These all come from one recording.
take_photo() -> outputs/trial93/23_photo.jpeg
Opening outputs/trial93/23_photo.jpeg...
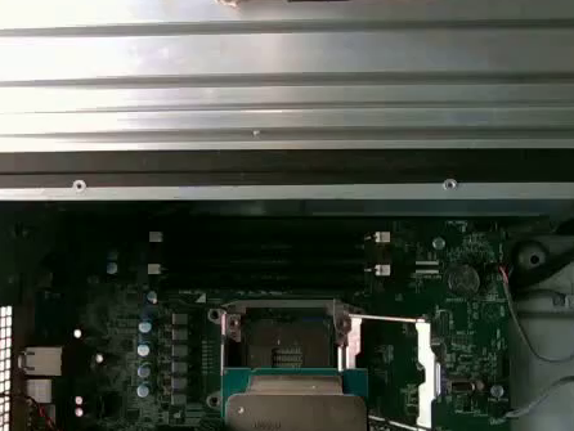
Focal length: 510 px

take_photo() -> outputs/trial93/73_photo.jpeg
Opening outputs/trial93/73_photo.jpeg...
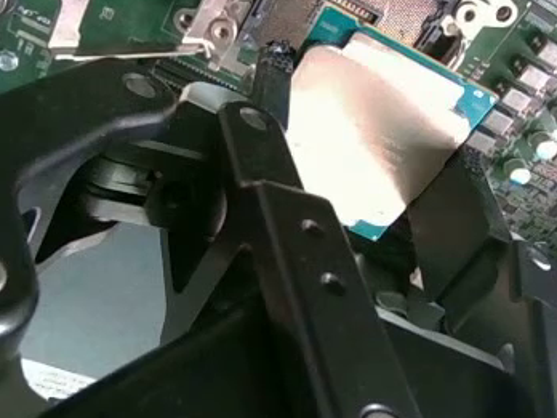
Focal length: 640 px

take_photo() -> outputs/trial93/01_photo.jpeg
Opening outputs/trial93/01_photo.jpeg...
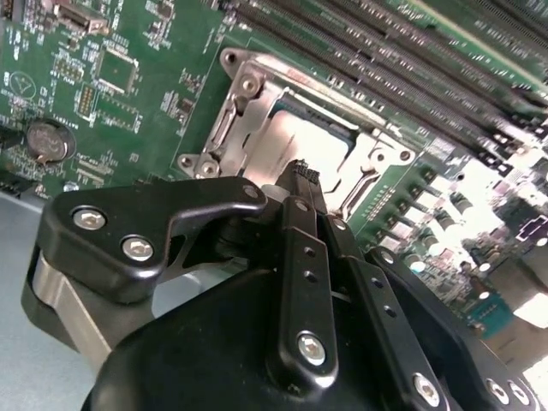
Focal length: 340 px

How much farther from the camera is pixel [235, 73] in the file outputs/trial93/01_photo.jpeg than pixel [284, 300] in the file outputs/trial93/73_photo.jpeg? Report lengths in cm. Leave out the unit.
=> 7.3
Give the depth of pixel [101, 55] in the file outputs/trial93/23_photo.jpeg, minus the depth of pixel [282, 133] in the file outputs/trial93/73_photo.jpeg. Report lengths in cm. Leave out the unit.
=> 25.3
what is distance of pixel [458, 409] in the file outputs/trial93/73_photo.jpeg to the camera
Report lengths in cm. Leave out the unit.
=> 8.3
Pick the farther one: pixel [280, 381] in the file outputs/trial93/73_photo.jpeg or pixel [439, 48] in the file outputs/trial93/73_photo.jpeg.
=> pixel [439, 48] in the file outputs/trial93/73_photo.jpeg
